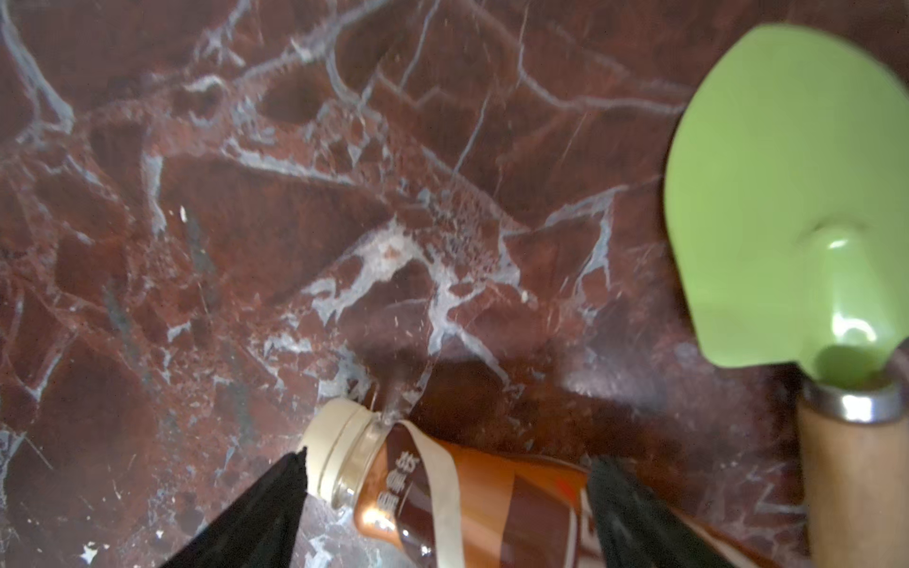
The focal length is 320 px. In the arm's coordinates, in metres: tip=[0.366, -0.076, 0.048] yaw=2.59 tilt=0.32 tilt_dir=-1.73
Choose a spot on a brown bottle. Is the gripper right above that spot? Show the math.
Brown bottle: pixel (467, 501)
Going straight down, the gripper lands at: (457, 400)
Offset right in the image ≈ 0.007 m
Offset up in the image ≈ -0.013 m
Image right, in the arm's axes = (cos(yaw), sin(yaw)) = (cos(2.59), sin(2.59)) = (-0.852, 0.524)
Image up, in the arm's axes = (-sin(yaw), cos(yaw)) = (-0.524, -0.852)
Move = offset right * image right + offset up * image up = 0.007 * (-0.852, 0.524) + (-0.013) * (-0.524, -0.852) = (0.001, 0.015) m
New position = tip + move = (0.366, -0.076) + (0.001, 0.015) = (0.367, -0.061) m
Length of the move = sqrt(0.001^2 + 0.015^2) = 0.015 m
Lined up (within 0.02 m)? 0.015 < 0.02, so yes
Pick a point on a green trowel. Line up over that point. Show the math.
Green trowel: pixel (787, 196)
Going straight down, the gripper lands at: (457, 400)
Offset right in the image ≈ 0.102 m
Offset up in the image ≈ 0.075 m
Image right, in the arm's axes = (cos(yaw), sin(yaw)) = (cos(2.59), sin(2.59)) = (-0.852, 0.524)
Image up, in the arm's axes = (-sin(yaw), cos(yaw)) = (-0.524, -0.852)
Move = offset right * image right + offset up * image up = 0.102 * (-0.852, 0.524) + 0.075 * (-0.524, -0.852) = (-0.126, -0.010) m
New position = tip + move = (0.366, -0.076) + (-0.126, -0.010) = (0.240, -0.086) m
Length of the move = sqrt((-0.126)^2 + (-0.010)^2) = 0.126 m
Lined up already (within 0.02 m)? 0.126 >= 0.02, so no
